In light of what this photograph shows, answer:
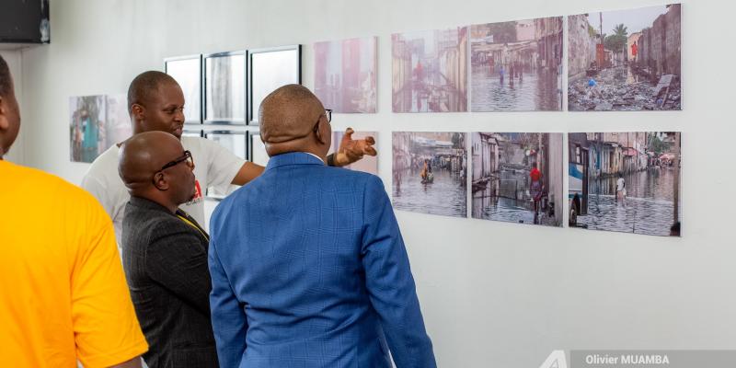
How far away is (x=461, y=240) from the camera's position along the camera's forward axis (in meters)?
3.74

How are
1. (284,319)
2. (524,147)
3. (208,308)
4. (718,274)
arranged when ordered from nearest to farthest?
(284,319)
(208,308)
(718,274)
(524,147)

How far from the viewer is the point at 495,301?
3613mm

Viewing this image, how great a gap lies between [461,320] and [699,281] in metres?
1.27

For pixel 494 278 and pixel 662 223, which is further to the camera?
pixel 494 278

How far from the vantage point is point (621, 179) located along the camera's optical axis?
3105mm

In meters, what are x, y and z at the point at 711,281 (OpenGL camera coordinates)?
(1.36, -0.39, -2.87)

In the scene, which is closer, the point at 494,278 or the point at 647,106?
the point at 647,106

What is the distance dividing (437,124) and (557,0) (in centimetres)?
89

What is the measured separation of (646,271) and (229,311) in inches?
72.1

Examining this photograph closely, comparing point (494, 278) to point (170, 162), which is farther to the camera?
point (494, 278)

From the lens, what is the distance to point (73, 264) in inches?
61.2

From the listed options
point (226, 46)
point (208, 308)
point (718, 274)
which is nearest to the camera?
point (208, 308)

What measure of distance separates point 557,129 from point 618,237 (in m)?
0.56

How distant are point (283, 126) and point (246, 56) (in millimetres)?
2926

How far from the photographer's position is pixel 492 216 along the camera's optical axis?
3.57 m

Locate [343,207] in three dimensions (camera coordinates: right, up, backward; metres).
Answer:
(-0.07, -0.06, -1.97)

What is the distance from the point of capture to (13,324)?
1495 millimetres

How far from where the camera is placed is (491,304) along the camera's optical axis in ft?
11.9

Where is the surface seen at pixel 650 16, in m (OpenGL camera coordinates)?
(1.16, 0.69, -2.97)

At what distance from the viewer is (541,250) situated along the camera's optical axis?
11.2ft

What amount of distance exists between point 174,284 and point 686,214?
79.5 inches

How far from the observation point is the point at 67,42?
690 centimetres
